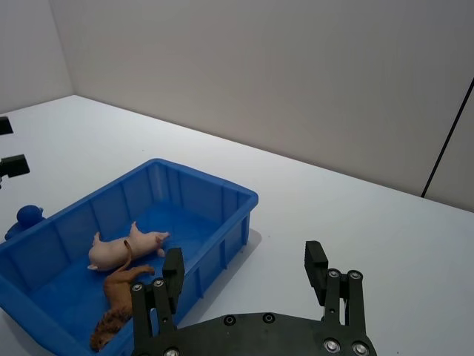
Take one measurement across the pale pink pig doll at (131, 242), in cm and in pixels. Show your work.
Actual size: about 9.3 cm
Edge pixels: (88, 253), (169, 234)
Size in the image = sqrt((169 - 88)^2 + (253 - 234)^2) = 83 px
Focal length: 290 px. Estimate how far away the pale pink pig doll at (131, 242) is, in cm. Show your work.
Distance from the camera = focal length * actual size / size in the image = 290 * 9.3 / 83 = 32.5 cm
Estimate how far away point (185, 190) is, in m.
0.418
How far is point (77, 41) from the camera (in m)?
0.760
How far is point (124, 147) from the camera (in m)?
0.610
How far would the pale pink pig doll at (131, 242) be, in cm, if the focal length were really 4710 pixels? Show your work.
Distance from the camera = focal length * actual size / size in the image = 4710 * 9.3 / 83 = 527.7 cm
